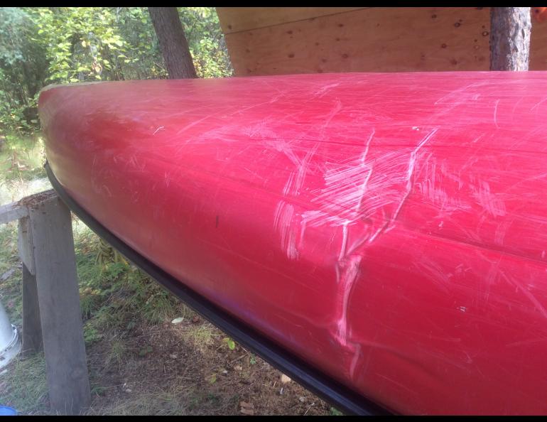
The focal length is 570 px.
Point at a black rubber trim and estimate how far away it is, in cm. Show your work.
Pixel: (232, 324)
Endpoints: (45, 165), (388, 412)
Span in pixels = √((388 − 45)² + (412 − 165)²) = 423 px
Physical span ≈ 99.8 cm
Distance = focal length × physical span ÷ span in pixels = 570 × 99.8 ÷ 423 = 134.5 cm
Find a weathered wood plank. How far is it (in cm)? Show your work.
Pixel: (60, 303)
Endpoints: (47, 194), (72, 413)
Span in pixels = √((72 − 47)² + (413 − 194)²) = 220 px
Physical span ≈ 71.6 cm
Distance = focal length × physical span ÷ span in pixels = 570 × 71.6 ÷ 220 = 185.5 cm
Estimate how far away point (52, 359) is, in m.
1.835
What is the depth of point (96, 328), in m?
2.168
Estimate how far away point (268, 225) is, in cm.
125.6
